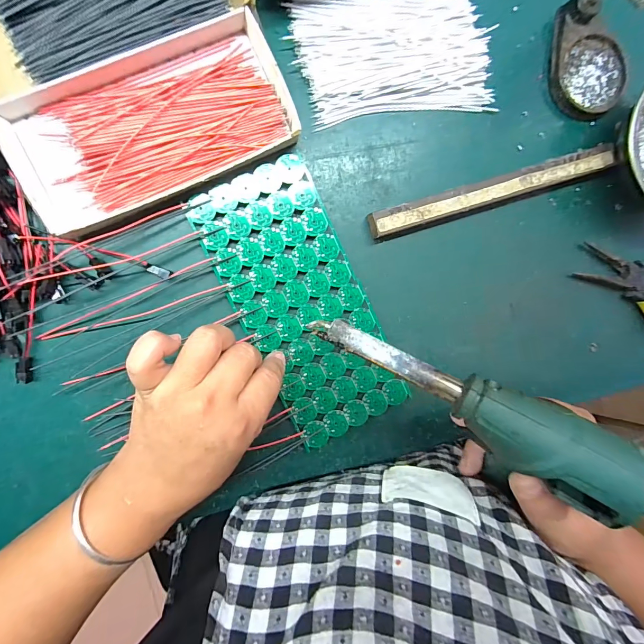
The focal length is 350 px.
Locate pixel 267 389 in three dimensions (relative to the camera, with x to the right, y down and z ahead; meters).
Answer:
(-0.035, 0.042, 0.219)

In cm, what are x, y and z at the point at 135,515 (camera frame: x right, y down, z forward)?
(-11.0, 11.3, 20.3)

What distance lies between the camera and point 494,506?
0.235 metres

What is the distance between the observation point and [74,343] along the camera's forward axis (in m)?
0.254

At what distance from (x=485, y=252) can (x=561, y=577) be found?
22.4 centimetres

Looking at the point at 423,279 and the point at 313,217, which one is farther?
the point at 423,279

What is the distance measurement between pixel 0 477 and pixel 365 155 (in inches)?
14.67

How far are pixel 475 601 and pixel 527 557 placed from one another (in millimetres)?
50

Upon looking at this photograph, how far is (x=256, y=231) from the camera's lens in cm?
26.1

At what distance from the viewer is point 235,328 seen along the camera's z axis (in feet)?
0.891

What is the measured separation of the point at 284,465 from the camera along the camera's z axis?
0.961ft

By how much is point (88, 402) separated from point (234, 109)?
0.244m

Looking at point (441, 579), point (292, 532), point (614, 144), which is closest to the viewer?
point (441, 579)

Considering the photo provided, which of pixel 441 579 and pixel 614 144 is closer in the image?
pixel 441 579

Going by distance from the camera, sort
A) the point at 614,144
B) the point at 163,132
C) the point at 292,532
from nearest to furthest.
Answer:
the point at 292,532 → the point at 163,132 → the point at 614,144

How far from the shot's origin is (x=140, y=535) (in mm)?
205

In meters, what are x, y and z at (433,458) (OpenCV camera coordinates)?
(0.088, 0.108, 0.287)

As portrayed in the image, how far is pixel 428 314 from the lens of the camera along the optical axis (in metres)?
0.307

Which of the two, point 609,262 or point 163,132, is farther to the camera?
point 609,262

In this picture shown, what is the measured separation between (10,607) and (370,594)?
0.637 feet

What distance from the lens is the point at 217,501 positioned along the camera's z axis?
0.931 ft

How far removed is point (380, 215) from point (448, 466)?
201 millimetres

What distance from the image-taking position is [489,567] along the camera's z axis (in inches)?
7.52
